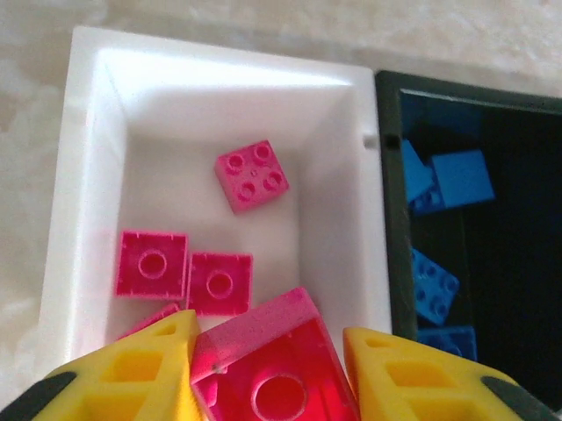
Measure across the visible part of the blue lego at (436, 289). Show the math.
Physical size ≈ 3.6 cm
Endpoints: (435, 263), (439, 325)
Size in pixels = √((439 - 435)² + (325 - 263)²) = 62 px
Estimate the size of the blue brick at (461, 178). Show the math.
Physical size ≈ 3.2 cm
Endpoints: (454, 152), (469, 203)
Size in pixels = √((469 - 454)² + (203 - 152)²) = 53 px
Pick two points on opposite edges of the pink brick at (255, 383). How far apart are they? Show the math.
Physical size ≈ 3.2 cm
Endpoints: (201, 405), (335, 351)
Size in pixels = √((335 - 201)² + (405 - 351)²) = 144 px
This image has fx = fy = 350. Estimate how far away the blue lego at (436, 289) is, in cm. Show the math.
Depth = focal length × physical size / size in pixels = 350 × 3.6 / 62 = 20.3 cm
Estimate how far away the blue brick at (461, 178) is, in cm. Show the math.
Depth = focal length × physical size / size in pixels = 350 × 3.2 / 53 = 21.1 cm
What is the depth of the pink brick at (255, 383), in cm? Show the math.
Depth = focal length × physical size / size in pixels = 350 × 3.2 / 144 = 7.8 cm
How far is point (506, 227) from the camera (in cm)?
20.8
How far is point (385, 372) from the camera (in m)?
0.07
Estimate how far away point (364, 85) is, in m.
0.15
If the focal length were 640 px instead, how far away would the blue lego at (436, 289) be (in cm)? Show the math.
Depth = focal length × physical size / size in pixels = 640 × 3.6 / 62 = 37.2 cm
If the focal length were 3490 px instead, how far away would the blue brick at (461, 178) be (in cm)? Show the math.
Depth = focal length × physical size / size in pixels = 3490 × 3.2 / 53 = 210.7 cm
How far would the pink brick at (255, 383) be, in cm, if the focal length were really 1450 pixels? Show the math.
Depth = focal length × physical size / size in pixels = 1450 × 3.2 / 144 = 32.2 cm
